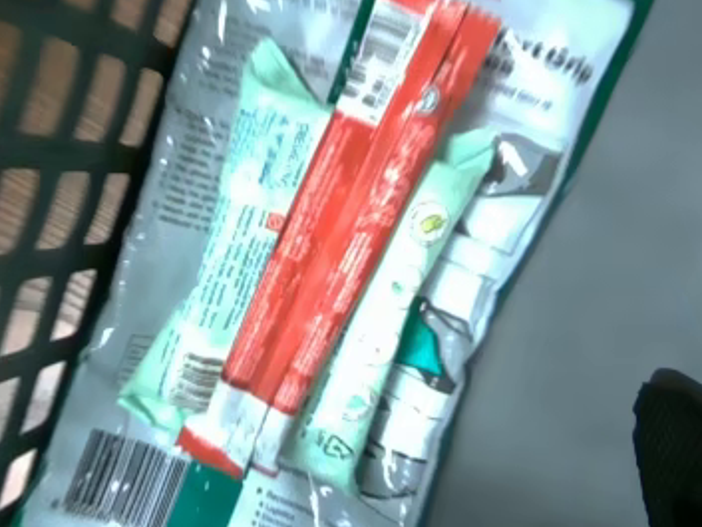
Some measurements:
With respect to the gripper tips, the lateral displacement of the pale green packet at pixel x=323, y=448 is 0.8 centimeters right.
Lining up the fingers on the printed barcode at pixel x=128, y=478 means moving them 6.1 centimeters left and 12.8 centimeters down.
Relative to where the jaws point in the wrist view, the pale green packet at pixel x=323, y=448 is 9.1 centimeters down.
